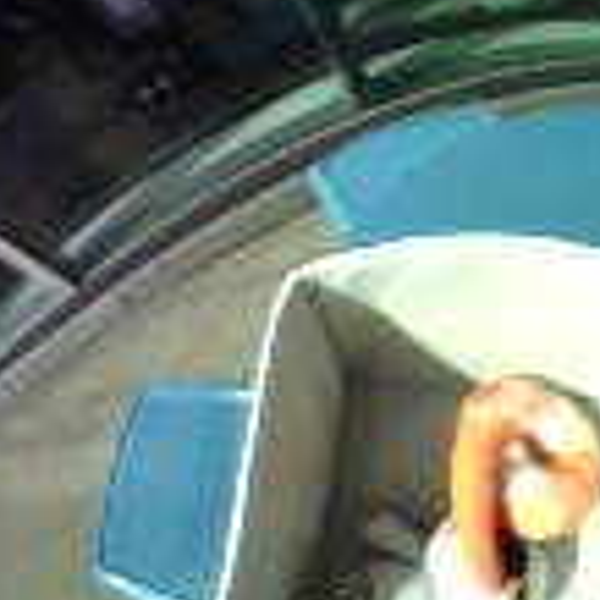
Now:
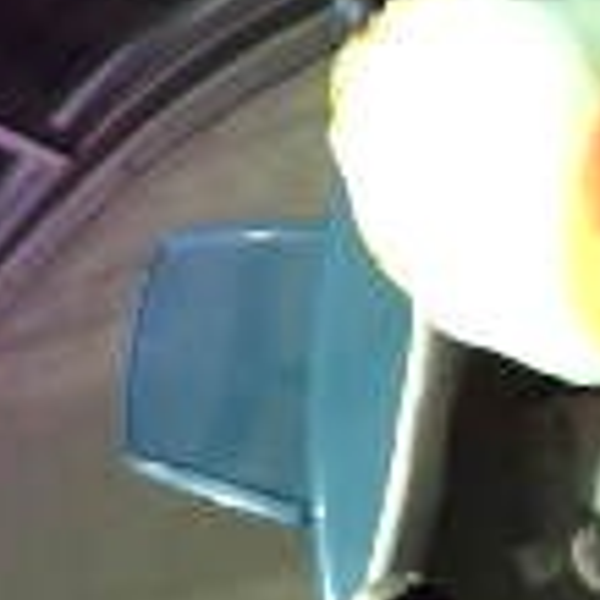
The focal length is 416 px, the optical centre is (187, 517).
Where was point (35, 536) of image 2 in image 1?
out of view
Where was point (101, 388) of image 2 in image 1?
[81, 499]
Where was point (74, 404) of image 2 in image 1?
[54, 511]
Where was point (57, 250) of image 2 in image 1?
[56, 367]
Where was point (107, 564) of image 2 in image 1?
out of view
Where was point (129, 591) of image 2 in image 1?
out of view
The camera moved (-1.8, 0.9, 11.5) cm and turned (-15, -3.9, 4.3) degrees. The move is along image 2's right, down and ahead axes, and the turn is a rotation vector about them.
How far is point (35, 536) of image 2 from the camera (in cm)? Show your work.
Same point in image 1: out of view, so can't triangulate
Depth ≈ 188.8 cm
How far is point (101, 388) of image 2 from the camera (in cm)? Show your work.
Same point in image 1: (81, 499)
Lens distortion: small
With the camera's turn undone = (81, 499) rotated by (15, 3.9, -4.3) degrees = (102, 395)
Shift in y = 395 - 388 = 7 px, too small to triangulate
Depth ≈ 149.5 cm
